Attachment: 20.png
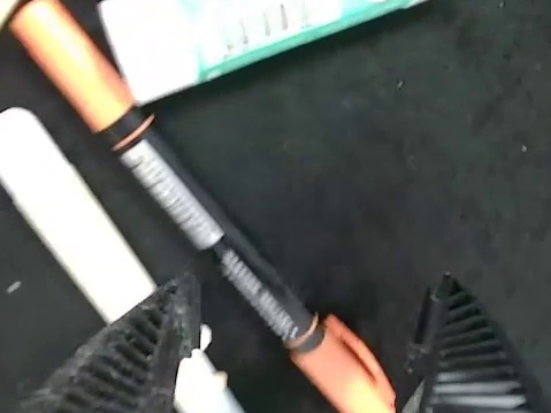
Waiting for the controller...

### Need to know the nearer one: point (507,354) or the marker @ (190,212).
Point (507,354) is nearer.

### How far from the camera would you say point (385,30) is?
13.3 centimetres or so.

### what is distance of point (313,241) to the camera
Roughly 14.2 centimetres.

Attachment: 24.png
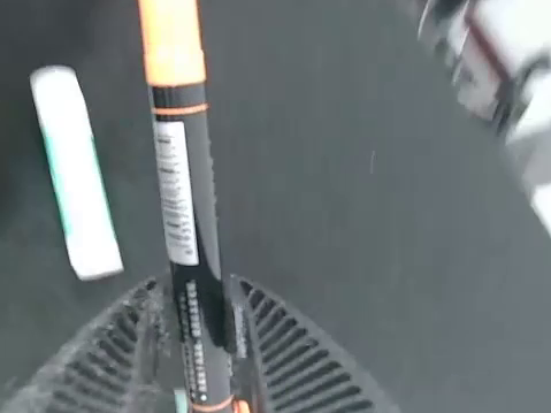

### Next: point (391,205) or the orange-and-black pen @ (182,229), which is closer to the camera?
The orange-and-black pen @ (182,229).

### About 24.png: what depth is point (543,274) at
It's 39.5 centimetres away.

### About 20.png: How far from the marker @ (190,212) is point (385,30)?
About 6.6 centimetres apart.

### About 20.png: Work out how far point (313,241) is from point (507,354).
Somewhere around 5.7 centimetres.

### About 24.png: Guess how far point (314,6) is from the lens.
Close to 34.9 centimetres.

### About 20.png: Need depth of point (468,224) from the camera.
It's about 15.6 centimetres away.

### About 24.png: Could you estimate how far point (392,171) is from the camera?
About 34.6 centimetres.

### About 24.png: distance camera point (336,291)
Estimated at 29.8 centimetres.

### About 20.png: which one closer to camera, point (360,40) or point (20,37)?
Point (20,37) sits closer.

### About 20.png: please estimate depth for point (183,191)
Estimated at 12.0 centimetres.

